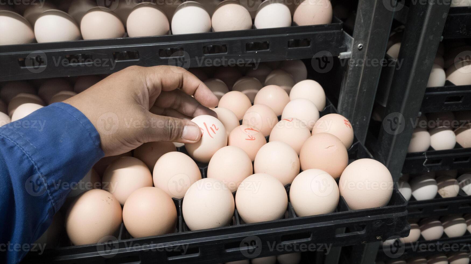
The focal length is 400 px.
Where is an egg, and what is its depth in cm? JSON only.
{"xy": [94, 218], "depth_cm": 30.7}
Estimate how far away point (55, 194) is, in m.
0.295
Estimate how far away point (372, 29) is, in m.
0.371
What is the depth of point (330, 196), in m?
0.321
